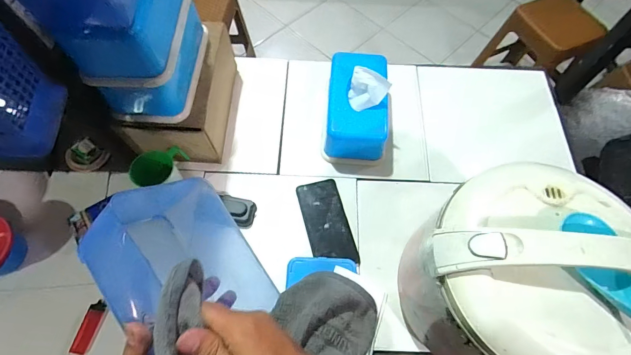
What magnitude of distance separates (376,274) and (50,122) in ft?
1.697

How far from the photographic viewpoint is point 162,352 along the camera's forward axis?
23.9 centimetres

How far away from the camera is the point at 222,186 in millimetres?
685

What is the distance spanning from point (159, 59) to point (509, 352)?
1.781ft

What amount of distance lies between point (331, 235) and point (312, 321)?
290 mm

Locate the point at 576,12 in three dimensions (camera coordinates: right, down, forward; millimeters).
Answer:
(1121, -709, 1467)

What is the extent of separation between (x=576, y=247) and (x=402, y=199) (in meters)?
0.340

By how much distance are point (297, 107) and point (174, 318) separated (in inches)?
22.45

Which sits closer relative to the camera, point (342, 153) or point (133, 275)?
point (133, 275)

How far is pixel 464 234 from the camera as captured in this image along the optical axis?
0.363m

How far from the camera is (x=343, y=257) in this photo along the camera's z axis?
1.983 ft

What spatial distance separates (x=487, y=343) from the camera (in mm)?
342

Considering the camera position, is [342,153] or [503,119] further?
[503,119]

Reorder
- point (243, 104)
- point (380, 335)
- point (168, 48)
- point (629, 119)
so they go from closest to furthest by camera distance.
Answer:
point (168, 48) < point (380, 335) < point (243, 104) < point (629, 119)

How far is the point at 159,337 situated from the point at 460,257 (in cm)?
28.6

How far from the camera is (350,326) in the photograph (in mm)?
368

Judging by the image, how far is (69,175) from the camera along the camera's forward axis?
0.674 meters

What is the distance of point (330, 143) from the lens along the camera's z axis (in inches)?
25.27

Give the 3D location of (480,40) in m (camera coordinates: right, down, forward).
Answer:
(1.016, -0.849, 2.109)

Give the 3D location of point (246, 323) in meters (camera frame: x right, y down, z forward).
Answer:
(-0.051, 0.109, 0.255)

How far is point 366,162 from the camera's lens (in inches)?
27.14

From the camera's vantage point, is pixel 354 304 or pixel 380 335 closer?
pixel 354 304

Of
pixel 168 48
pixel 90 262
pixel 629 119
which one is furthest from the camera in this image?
pixel 629 119
